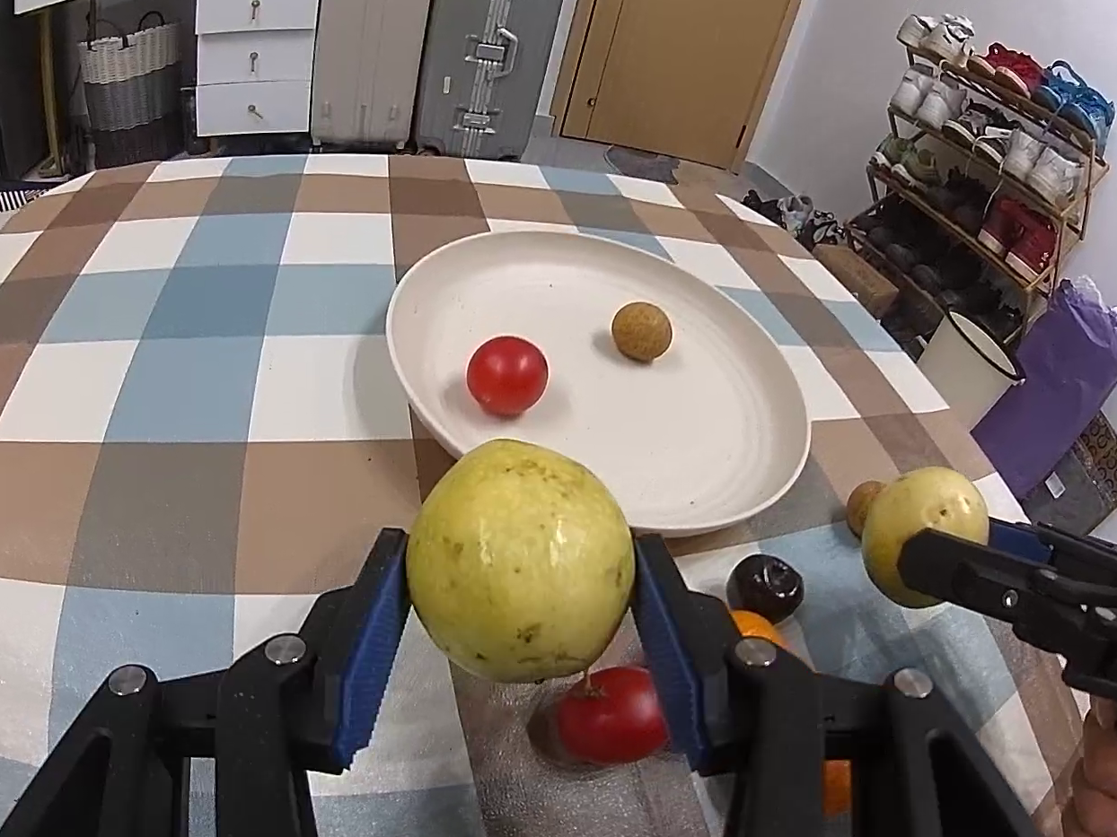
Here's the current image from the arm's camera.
### Would a 0.7 inches slot accommodate the large pale yellow-green round fruit seen at (523, 553) widthwise?
nope

### need width of the red tomato seen at (507, 375)
1.2 inches

### How do the red tomato seen at (507, 375) and the large pale yellow-green round fruit seen at (523, 553) compare, which is closer to the camera?
the large pale yellow-green round fruit

